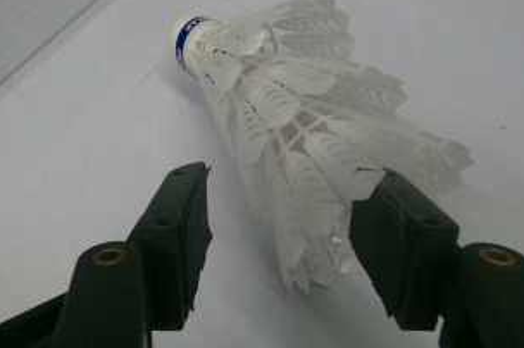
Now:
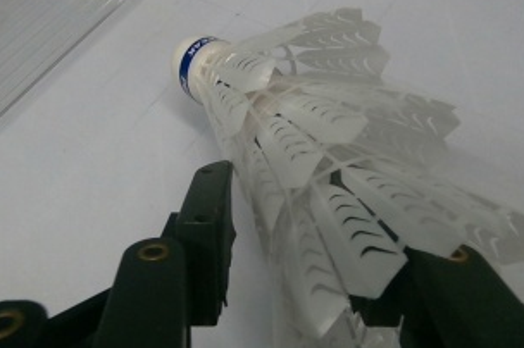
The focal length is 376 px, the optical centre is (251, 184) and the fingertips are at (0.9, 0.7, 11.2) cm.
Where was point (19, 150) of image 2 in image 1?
[23, 113]
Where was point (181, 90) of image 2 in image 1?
[176, 62]
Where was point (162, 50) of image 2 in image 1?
[158, 27]
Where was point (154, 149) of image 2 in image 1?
[149, 114]
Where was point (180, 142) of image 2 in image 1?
[173, 109]
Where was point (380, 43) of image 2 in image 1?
[348, 31]
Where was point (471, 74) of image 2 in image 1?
[422, 61]
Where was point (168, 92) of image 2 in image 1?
[163, 64]
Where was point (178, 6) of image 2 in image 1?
out of view
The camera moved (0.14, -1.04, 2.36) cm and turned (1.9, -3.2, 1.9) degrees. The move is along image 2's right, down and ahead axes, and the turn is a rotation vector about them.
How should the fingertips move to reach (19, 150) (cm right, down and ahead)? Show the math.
In image 1: (23, 113)
Lens distortion: small
With the camera's turn undone = (23, 113) rotated by (-1.9, 3.2, -1.9) degrees = (50, 135)
Disparity in x = 50 - 19 = 31 px
Pixels from centre = 50 - 251 = -201 px
Depth = (focal length · move right - pixels from centre · move ahead) / disparity = (376 · 0.14 - (-201) · 2.36) / 31 = (52.64 - (-474.36)) / 31 = 527 / 31 = 17.0 cm
Right of the camera = (x - centre x) · depth / focal length = (19 - 251) · 17.0 / 376 = -10.5 cm
Down from the camera = (y - centre y) · depth / focal length = (150 - 184) · 17.0 / 376 = -1.5 cm
From the fingertips = (right, down, depth) - fingertips = (-10.5, -1.5, 17.0) - (0.9, 0.7, 11.2) = (-11.4, -2.2, 5.8) cm
Would closing now pinch that exact spot? no
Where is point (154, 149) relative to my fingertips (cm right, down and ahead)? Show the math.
In image 1: (149, 114)
Lens distortion: small
With the camera's turn undone = (149, 114) rotated by (-1.9, 3.2, -1.9) degrees = (170, 131)
Disparity in y = 131 - 149 = -18 px
Pixels from centre = 131 - 184 = -53 px
Depth = (focal length · move down - pixels from centre · move ahead) / disparity = (376 · (-1.04) - (-53) · 2.36) / (-18) = (-391.04 - (-125.08)) / (-18) = -265.96 / (-18) = 14.8 cm
Right of the camera = (x - centre x) · depth / focal length = (154 - 251) · 14.8 / 376 = -3.8 cm
Down from the camera = (y - centre y) · depth / focal length = (149 - 184) · 14.8 / 376 = -1.4 cm
From the fingertips = (right, down, depth) - fingertips = (-3.8, -1.4, 14.8) - (0.9, 0.7, 11.2) = (-4.7, -2.1, 3.6) cm
Would closing now pinch that exact spot? no
